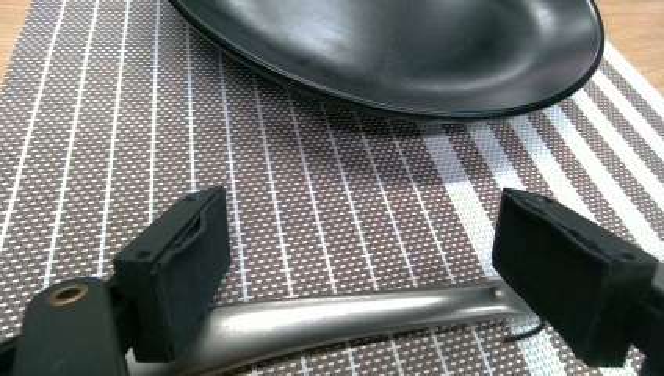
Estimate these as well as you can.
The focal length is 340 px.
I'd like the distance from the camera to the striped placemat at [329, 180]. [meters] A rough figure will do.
approximately 0.12 m

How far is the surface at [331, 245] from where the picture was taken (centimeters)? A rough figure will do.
approximately 11 cm

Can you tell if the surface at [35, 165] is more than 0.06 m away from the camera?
yes

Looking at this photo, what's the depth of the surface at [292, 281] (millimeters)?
approximately 101 mm

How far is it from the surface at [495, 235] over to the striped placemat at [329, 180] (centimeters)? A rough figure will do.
approximately 6 cm

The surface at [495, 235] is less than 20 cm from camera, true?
yes

